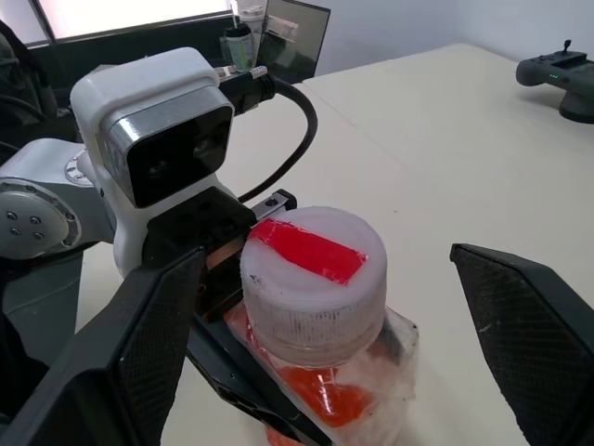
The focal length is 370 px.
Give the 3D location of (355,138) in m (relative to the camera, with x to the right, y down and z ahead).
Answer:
(0.090, -0.124, 0.534)

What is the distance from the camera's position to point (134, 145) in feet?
0.346

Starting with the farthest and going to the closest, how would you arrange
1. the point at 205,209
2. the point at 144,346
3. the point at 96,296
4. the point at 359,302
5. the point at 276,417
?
the point at 96,296 > the point at 205,209 > the point at 276,417 > the point at 359,302 > the point at 144,346

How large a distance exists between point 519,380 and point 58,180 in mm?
220

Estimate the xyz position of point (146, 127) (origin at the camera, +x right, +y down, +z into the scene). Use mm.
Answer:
(-44, -28, 107)

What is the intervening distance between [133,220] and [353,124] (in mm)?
477

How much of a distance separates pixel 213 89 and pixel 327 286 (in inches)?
2.92

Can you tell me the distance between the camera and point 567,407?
0.061 metres

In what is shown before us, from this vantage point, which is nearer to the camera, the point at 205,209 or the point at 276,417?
the point at 276,417

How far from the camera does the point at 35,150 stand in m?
0.213

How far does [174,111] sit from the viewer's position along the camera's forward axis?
11.2 cm

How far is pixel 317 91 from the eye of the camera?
0.684 m

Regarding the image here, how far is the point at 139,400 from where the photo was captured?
0.062 metres

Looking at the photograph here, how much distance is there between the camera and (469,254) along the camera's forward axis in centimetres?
9.5

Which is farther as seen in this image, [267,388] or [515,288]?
[267,388]

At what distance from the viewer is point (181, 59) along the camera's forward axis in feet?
0.392

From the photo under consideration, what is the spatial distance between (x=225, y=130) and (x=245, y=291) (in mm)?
59

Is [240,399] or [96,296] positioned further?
[96,296]

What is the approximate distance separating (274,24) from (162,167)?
1.070m

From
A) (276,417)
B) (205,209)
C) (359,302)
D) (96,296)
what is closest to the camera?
(359,302)

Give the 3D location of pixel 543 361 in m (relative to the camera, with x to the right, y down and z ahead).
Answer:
(0.046, 0.025, 0.067)

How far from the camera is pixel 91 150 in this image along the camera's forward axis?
12.4 centimetres

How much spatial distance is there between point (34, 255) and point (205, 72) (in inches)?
7.46
